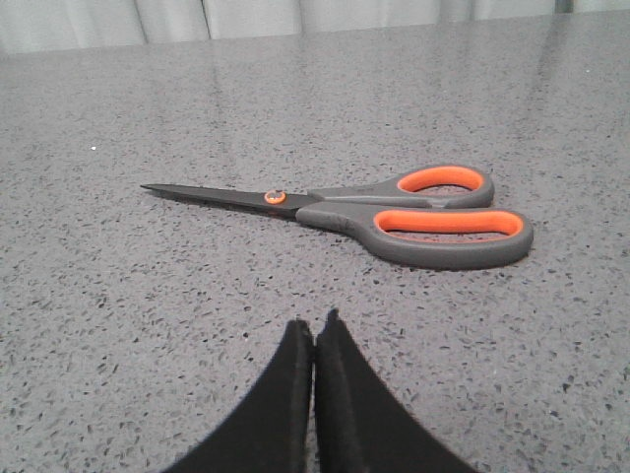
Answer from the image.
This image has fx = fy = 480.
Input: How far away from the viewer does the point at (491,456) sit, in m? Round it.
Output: 0.14 meters.
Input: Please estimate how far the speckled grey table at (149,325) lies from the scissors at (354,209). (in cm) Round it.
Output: 11 centimeters
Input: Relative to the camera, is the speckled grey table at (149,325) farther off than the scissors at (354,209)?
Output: no
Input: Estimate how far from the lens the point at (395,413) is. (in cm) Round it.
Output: 8 centimeters.
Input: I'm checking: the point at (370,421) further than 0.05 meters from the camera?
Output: yes
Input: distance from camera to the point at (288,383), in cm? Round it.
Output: I'd estimate 8 centimeters.
